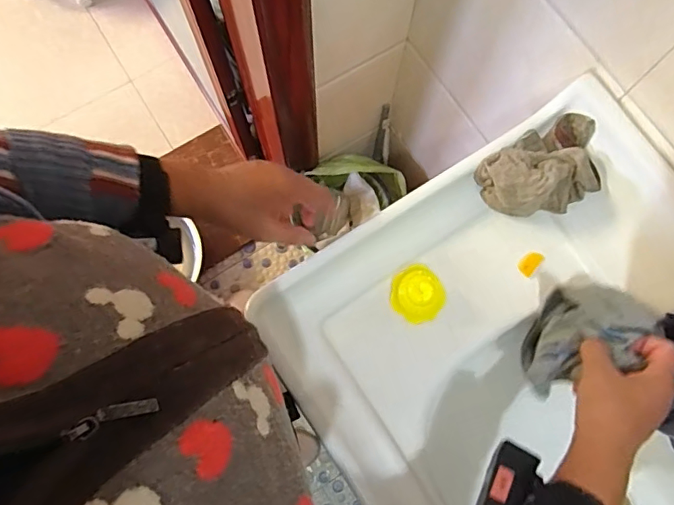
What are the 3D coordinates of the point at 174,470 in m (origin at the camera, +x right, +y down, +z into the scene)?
(-0.063, 0.085, 0.202)

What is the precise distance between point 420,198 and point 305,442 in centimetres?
84.8

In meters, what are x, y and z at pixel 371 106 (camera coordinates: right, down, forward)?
(0.073, -0.310, 1.097)

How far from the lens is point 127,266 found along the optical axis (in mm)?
255

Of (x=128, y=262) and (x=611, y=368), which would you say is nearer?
(x=128, y=262)

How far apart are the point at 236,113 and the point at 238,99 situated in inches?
1.75

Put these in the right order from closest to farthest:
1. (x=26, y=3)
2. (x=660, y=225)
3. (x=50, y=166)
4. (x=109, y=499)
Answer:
(x=109, y=499) < (x=50, y=166) < (x=660, y=225) < (x=26, y=3)

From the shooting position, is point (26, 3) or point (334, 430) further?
point (26, 3)

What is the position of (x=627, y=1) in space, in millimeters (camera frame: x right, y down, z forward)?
(286, -248, 511)

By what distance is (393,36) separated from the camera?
0.893 meters

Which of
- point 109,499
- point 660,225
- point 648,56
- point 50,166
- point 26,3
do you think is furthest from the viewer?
point 26,3

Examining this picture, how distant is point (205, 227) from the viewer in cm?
134.5

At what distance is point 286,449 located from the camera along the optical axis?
27.0 cm

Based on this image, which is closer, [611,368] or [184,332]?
[184,332]

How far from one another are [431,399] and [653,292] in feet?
0.931

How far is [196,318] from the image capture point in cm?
26.2

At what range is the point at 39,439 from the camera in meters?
0.166

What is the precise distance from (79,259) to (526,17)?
0.600 meters

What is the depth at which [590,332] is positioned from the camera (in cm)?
49.0

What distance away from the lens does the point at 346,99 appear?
100.2cm

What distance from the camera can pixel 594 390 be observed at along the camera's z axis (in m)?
0.436

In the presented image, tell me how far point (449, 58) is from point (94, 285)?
74.8 cm

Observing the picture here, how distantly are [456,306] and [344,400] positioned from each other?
171 millimetres
